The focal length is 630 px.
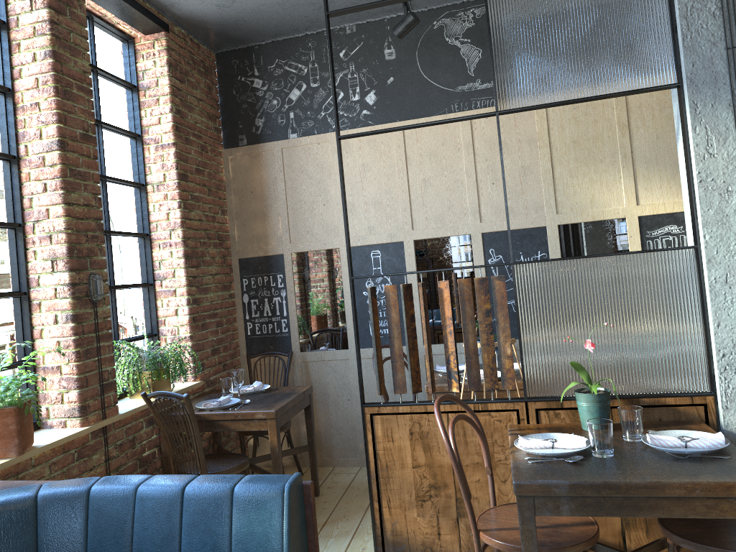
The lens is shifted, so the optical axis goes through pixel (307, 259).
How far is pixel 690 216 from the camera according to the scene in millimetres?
2646

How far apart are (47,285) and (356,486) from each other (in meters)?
2.45

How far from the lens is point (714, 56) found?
251 centimetres

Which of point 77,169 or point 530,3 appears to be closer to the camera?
point 530,3

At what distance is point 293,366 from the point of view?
16.0 feet

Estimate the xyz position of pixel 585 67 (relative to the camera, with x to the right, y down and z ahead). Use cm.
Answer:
(118, -82, 270)

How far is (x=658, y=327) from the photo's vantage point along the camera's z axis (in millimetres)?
2621

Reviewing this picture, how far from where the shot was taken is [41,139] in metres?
3.15

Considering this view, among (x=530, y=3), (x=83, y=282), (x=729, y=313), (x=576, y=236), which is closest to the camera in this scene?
(x=729, y=313)

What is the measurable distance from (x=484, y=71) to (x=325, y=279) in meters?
1.89

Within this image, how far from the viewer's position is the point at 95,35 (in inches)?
158

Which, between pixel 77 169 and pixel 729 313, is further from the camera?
pixel 77 169

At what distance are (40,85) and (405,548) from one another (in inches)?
111

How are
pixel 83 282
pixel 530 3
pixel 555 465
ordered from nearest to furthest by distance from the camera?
pixel 555 465 < pixel 530 3 < pixel 83 282

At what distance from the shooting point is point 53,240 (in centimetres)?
312

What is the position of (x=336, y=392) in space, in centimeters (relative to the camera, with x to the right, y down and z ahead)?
(22, 100, 479)

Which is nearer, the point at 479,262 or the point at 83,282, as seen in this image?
the point at 83,282

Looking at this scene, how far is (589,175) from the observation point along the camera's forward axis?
169 inches

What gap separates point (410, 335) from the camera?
2889mm

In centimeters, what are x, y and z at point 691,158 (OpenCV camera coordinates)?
(155, -41, 256)

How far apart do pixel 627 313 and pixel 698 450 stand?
2.12 ft

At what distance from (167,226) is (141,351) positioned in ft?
2.91

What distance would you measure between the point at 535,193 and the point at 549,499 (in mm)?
2789
